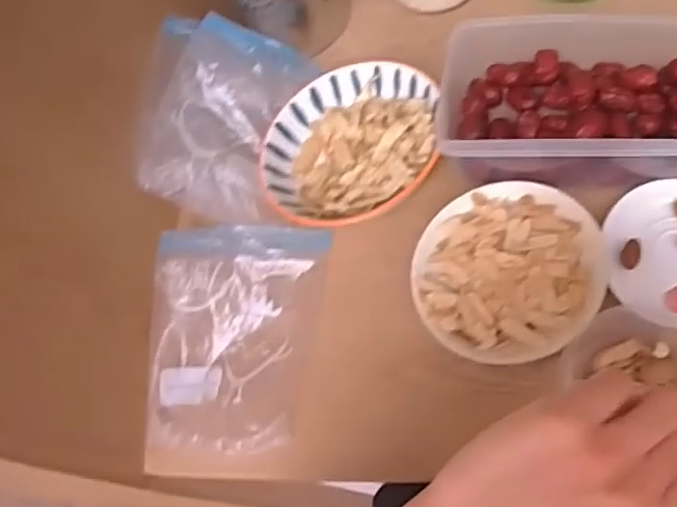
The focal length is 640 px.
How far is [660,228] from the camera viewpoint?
46.2 cm

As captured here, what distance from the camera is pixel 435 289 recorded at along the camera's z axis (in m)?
0.50

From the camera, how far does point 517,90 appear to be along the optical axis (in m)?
0.57

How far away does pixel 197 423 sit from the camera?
0.54m

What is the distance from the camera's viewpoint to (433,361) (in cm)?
50.4

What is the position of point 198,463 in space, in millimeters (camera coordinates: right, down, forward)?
(-130, 173, 528)

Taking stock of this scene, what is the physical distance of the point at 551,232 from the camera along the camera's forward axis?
1.564 ft

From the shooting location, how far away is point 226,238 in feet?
1.89

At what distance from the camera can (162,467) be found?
54.6cm

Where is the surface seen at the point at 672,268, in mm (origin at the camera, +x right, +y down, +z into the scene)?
(254, 7, 443)

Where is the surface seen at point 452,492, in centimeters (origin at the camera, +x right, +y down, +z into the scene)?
(4.7, 10.5, 26.3)

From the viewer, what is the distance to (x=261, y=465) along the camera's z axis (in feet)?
1.69
